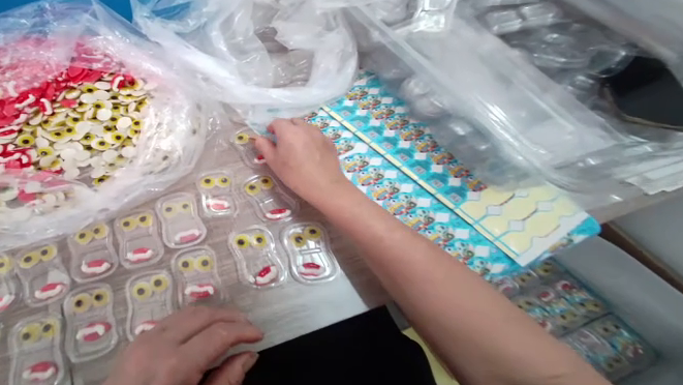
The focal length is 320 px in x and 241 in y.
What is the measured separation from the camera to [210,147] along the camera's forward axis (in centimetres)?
38.9

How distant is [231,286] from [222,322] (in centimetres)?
10.6

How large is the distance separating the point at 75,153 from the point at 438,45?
1.693 feet

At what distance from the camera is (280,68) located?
1.541ft

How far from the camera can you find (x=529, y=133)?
1.405ft

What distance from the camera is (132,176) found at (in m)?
0.340

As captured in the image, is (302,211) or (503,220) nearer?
(302,211)

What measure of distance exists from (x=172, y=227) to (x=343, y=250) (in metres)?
0.198

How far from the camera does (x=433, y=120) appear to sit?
1.512 feet

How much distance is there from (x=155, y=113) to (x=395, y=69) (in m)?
0.340

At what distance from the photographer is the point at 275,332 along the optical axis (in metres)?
0.366

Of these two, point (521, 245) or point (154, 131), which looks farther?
point (521, 245)

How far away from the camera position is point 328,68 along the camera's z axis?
448 mm

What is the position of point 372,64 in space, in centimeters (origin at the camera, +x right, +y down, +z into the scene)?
(5.4, -25.7, 48.9)

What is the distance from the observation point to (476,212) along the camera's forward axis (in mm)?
469

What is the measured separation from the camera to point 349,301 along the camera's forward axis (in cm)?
40.3

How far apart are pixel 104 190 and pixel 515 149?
454 mm

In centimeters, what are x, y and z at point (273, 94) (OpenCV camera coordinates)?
(-8.2, -16.6, 39.8)

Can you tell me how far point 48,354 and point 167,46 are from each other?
0.467 meters

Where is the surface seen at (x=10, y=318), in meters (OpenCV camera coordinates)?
(-0.332, 0.180, 0.299)
